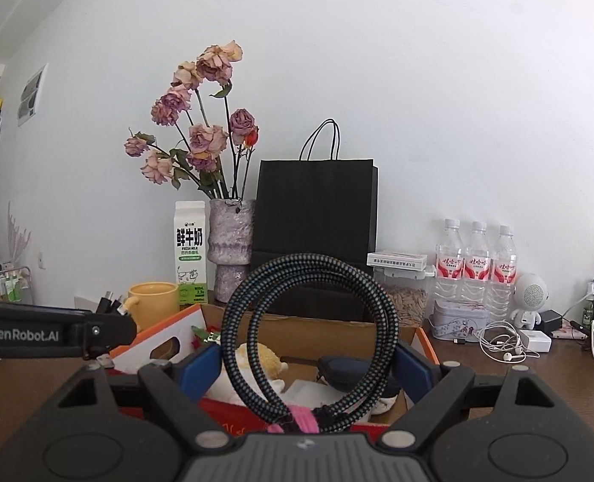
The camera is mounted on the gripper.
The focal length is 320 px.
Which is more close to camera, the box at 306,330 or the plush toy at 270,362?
The plush toy.
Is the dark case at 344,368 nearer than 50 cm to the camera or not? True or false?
True.
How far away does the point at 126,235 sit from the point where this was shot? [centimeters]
98.7 cm.
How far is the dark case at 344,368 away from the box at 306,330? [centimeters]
14.8 cm.
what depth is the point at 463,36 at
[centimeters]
58.6 cm.
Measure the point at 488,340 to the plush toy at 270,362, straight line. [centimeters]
41.8 cm.
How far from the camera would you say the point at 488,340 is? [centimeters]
49.6 cm.
